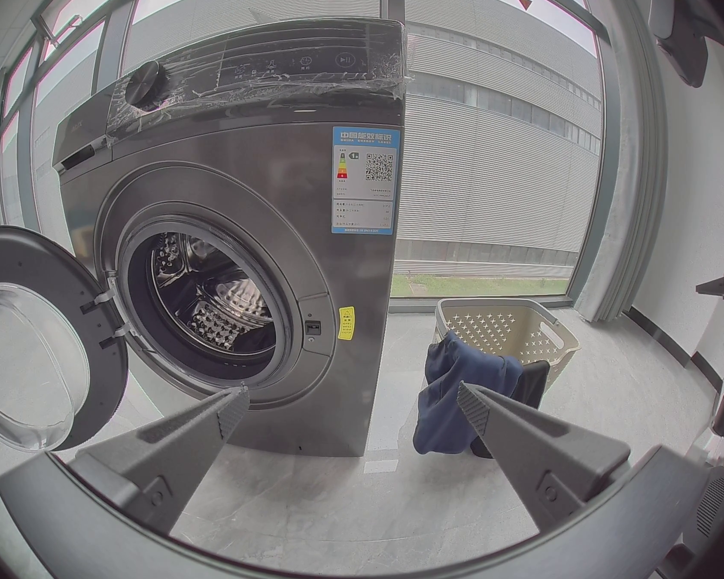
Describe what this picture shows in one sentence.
A front-loading washing machine with its door open stands by large windows, next to a laundry basket with clothes hanging over its side.
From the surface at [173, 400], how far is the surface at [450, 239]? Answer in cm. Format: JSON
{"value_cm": 124.0}
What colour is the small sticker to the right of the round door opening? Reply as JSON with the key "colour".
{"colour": "yellow"}
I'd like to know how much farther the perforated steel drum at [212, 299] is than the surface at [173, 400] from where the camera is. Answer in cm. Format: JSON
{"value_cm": 19.0}
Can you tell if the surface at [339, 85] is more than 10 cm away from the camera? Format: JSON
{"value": true}
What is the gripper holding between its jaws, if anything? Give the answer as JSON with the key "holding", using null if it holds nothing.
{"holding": null}
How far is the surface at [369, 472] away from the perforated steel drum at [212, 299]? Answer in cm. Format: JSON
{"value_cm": 66.5}
